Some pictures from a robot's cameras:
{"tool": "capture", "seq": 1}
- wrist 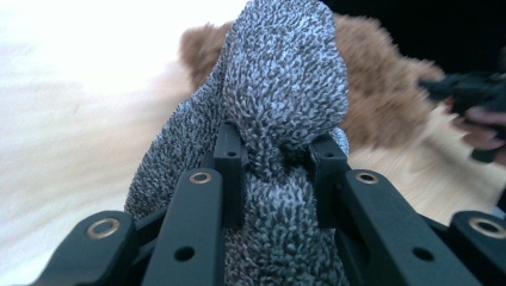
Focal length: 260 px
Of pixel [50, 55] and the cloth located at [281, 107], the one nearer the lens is the cloth located at [281, 107].
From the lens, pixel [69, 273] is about 1.8 inches away.
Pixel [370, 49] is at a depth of 11.4 inches.
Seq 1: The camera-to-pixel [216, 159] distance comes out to 3.2 inches.
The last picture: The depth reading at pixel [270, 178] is 3.4 inches.
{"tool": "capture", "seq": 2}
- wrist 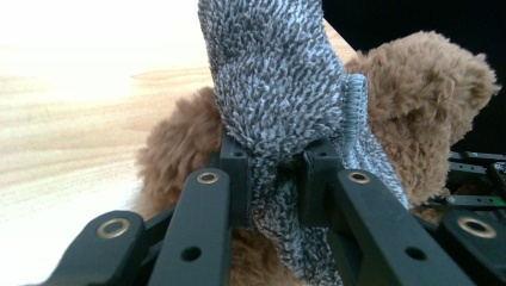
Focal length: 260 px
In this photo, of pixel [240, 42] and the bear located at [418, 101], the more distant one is the bear located at [418, 101].
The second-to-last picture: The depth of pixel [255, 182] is 3.4 inches.
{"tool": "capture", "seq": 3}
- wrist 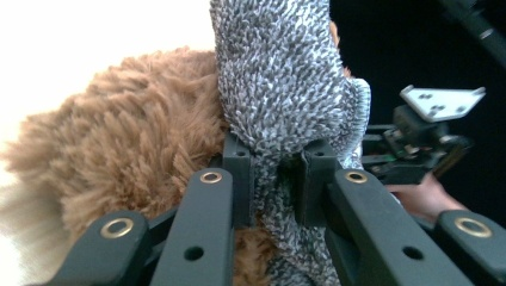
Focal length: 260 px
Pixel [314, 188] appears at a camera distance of 3.4 inches.
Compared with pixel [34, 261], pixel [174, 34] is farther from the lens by 8.2 inches.
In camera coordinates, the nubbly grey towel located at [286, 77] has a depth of 3.6 inches.
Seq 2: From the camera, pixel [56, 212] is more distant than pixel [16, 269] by 0.8 inches.
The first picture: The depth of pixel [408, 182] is 12.8 inches.
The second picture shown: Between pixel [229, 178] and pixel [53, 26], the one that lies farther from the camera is pixel [53, 26].
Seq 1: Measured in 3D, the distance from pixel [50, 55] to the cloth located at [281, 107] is 11.2 inches.
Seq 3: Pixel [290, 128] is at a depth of 3.6 inches.
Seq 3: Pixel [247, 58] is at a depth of 3.7 inches.
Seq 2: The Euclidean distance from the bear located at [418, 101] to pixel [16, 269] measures 9.2 inches.
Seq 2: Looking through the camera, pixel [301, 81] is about 3.6 inches away.
